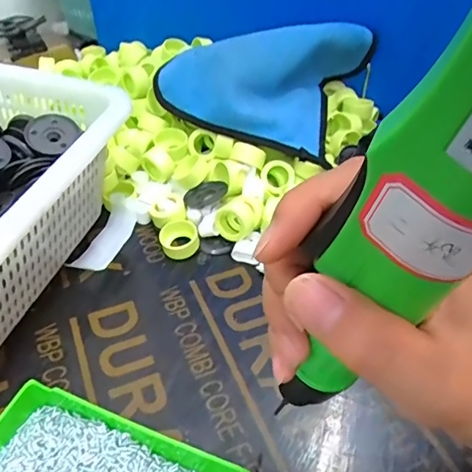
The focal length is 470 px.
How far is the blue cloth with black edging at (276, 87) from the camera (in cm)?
48.9
